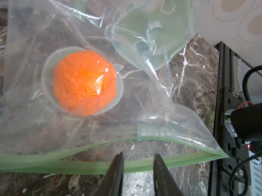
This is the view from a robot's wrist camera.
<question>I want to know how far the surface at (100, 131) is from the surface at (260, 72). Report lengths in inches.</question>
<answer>Approximately 24.0 in.</answer>
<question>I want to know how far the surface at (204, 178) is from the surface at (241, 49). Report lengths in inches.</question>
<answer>Approximately 17.9 in.</answer>
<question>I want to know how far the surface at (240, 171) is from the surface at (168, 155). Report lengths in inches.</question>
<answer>Approximately 5.6 in.</answer>
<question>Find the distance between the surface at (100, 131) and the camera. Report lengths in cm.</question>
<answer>Somewhere near 15.7 cm.</answer>
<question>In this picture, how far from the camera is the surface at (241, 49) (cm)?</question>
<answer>The surface at (241, 49) sits about 38.0 cm away.</answer>
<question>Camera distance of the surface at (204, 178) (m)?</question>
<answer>0.178 m, roughly.</answer>
